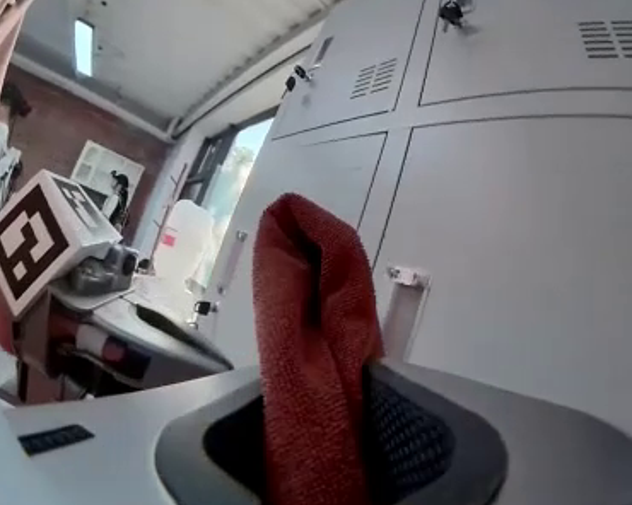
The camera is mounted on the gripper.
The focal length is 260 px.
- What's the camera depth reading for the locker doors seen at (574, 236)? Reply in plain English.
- Approximately 12.5 centimetres.
